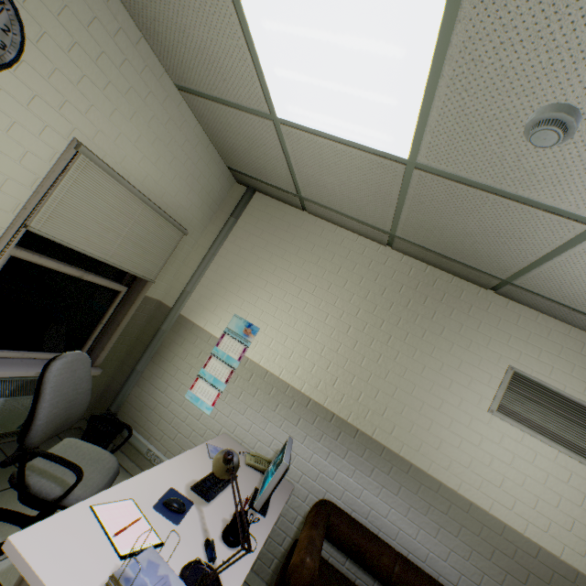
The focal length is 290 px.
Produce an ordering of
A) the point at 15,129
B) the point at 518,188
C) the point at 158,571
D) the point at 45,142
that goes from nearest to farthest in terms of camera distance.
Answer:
the point at 158,571 → the point at 518,188 → the point at 15,129 → the point at 45,142

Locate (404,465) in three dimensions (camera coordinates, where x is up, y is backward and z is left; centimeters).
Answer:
(-148, -251, -95)

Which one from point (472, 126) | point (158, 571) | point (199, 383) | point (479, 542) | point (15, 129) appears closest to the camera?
point (158, 571)

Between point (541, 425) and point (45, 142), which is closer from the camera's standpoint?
point (45, 142)

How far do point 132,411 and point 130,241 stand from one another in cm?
183

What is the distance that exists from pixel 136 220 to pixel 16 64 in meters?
1.17

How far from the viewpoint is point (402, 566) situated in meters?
2.25

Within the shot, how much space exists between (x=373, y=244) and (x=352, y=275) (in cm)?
40

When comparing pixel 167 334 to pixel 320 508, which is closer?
pixel 320 508

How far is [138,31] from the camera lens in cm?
200

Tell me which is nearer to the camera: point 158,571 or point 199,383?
point 158,571

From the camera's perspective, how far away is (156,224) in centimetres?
279

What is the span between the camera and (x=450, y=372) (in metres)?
2.62

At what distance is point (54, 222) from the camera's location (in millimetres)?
2037

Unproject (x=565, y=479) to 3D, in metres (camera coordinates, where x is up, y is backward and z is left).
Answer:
(-1.44, -2.27, -2.11)

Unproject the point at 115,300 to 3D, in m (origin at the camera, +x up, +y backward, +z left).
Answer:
(-0.08, -3.00, 1.82)

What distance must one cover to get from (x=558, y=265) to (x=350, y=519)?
2474 millimetres

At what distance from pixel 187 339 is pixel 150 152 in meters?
1.86

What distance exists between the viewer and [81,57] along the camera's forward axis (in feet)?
5.92

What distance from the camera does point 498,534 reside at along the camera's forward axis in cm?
227

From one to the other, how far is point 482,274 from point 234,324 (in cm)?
239

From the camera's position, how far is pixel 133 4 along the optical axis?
1.79 m

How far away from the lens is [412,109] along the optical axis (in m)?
1.44
